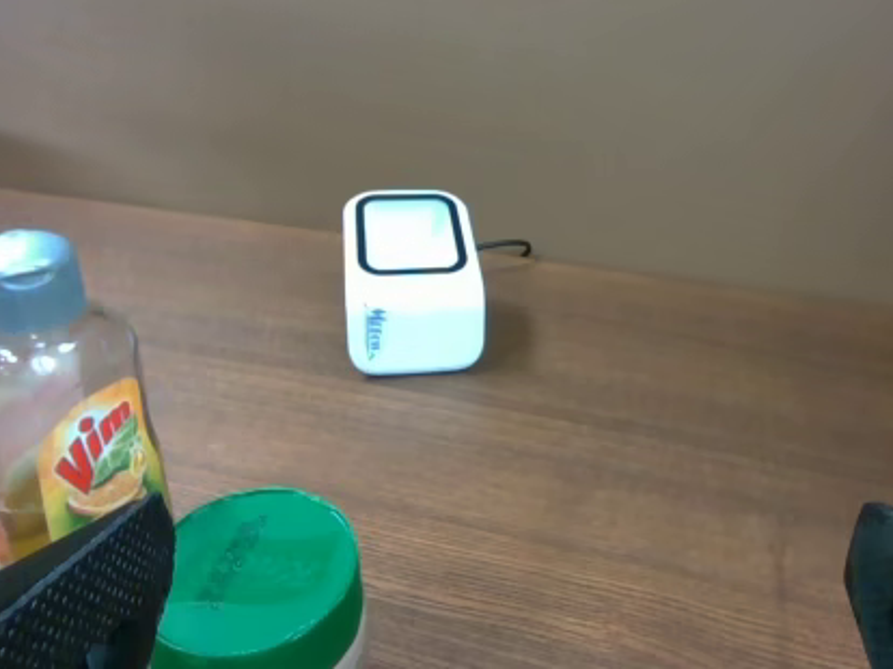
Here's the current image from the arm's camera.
- Relative to the gripper, how far over to the left or right is the white scanner at (415, 281)?
- 6.4 cm left
- Given the gripper's current pointing direction, how far ahead of the fingertips is the white scanner at (415, 281)?
- 33.5 cm
